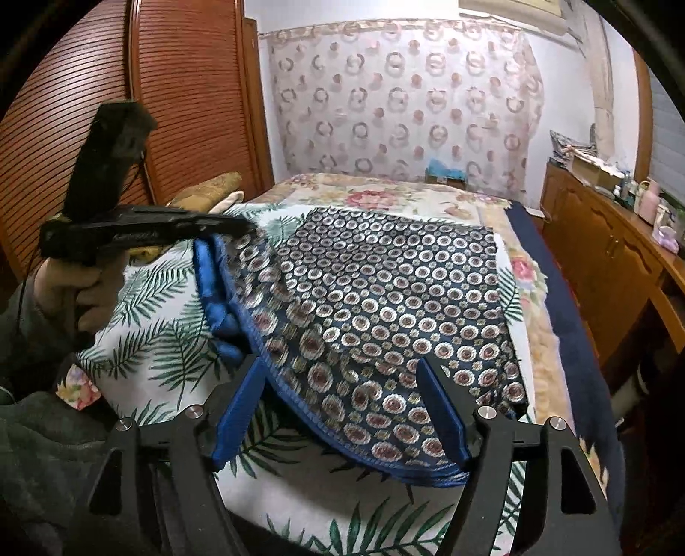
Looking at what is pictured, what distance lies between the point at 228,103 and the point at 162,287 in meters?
1.249

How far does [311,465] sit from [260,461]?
34 mm

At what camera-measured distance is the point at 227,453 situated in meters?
0.065

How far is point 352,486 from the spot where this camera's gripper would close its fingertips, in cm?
7.9

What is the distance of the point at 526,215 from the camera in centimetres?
113.7

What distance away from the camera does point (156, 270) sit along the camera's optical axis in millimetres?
333

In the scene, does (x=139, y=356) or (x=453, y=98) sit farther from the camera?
(x=453, y=98)

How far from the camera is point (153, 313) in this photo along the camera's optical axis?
260 mm

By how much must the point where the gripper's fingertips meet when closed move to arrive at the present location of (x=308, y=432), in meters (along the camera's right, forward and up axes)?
(-0.023, 0.030, -0.057)

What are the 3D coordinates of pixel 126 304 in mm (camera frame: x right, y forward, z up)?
(-295, 275, -16)

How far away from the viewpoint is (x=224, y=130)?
1.062m

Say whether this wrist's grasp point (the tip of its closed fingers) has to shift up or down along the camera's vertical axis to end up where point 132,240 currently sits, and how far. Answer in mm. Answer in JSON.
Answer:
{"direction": "up", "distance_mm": 71}

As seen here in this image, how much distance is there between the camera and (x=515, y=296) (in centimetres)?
26.6

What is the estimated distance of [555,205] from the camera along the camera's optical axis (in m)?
1.431

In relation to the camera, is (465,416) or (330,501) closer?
(465,416)

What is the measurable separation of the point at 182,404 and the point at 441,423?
195 mm

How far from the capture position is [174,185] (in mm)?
884

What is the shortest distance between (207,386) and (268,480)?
0.315ft

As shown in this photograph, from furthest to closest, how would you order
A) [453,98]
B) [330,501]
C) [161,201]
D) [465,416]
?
[453,98] > [161,201] > [330,501] > [465,416]

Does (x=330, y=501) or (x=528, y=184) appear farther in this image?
(x=528, y=184)

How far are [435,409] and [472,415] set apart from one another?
0.018 meters

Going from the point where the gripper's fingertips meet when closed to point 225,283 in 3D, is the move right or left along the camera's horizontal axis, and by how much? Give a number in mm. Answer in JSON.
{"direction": "left", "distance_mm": 74}

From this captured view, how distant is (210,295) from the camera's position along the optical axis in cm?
15.5

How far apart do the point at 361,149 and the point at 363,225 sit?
1978mm

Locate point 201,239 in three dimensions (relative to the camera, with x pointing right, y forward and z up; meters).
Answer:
(-0.099, 0.167, 0.038)

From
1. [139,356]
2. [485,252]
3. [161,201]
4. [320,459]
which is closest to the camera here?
[320,459]

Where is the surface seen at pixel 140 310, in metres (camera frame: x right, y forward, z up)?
(-0.255, 0.265, -0.022)
